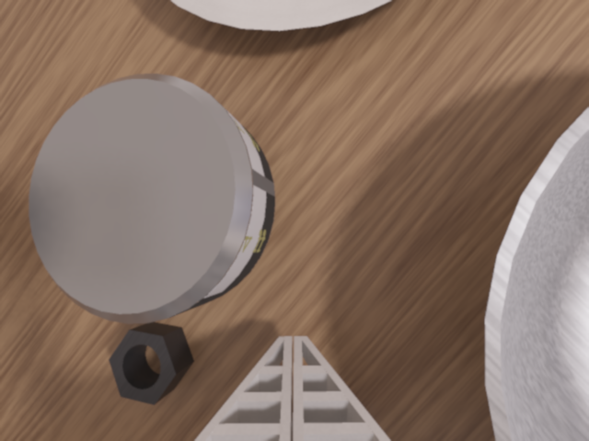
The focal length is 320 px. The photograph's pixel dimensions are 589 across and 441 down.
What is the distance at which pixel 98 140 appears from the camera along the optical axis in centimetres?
10.6

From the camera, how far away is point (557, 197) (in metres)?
0.087

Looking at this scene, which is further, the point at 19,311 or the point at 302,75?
the point at 19,311

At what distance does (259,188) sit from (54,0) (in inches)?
6.25

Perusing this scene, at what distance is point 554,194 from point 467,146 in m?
0.036

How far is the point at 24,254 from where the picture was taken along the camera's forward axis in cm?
15.3

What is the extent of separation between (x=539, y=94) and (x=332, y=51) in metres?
0.076

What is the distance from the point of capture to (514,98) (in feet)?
0.369

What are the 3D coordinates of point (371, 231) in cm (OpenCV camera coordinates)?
(2.9, 0.4, 12.0)

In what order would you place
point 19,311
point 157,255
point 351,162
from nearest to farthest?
1. point 157,255
2. point 351,162
3. point 19,311

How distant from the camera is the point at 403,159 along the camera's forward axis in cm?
11.9

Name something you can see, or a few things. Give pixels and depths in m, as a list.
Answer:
- can [149,199]: 0.101 m
- nut [138,368]: 0.129 m

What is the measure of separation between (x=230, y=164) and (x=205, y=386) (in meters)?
0.093

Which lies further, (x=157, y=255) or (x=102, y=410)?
(x=102, y=410)

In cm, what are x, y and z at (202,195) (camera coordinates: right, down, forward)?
(-2.8, -0.8, 9.7)

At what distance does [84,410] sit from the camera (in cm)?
14.0

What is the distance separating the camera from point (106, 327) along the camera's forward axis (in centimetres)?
14.1

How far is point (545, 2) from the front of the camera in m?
0.113
